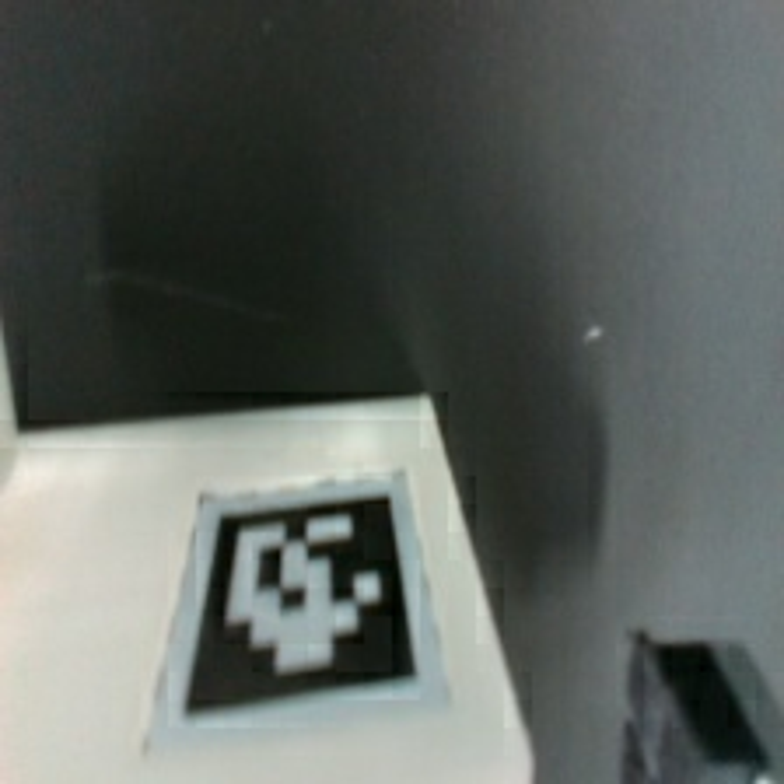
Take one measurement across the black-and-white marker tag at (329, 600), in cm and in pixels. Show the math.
True size ~ 2.6 cm
Endpoints: (176, 620), (426, 589)
Apparent size = sqrt((426 - 176)**2 + (620 - 589)**2) = 252 px
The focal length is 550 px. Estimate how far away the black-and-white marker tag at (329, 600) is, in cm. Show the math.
Distance from the camera = focal length * true size / apparent size = 550 * 2.6 / 252 = 5.7 cm
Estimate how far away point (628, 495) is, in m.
0.094
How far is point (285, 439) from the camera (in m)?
0.078
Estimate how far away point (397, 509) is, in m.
0.068
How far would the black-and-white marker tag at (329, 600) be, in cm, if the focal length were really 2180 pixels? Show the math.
Distance from the camera = focal length * true size / apparent size = 2180 * 2.6 / 252 = 22.5 cm
